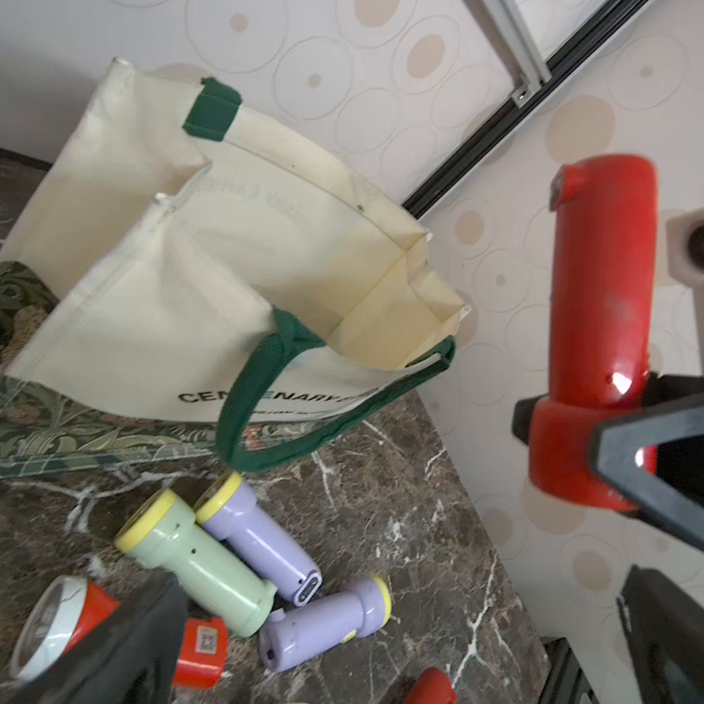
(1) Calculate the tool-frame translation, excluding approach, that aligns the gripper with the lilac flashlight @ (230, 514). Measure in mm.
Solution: left 137; down 184
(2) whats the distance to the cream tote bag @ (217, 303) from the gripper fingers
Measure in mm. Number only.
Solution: 165
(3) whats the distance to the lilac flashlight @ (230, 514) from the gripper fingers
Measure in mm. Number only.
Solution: 302
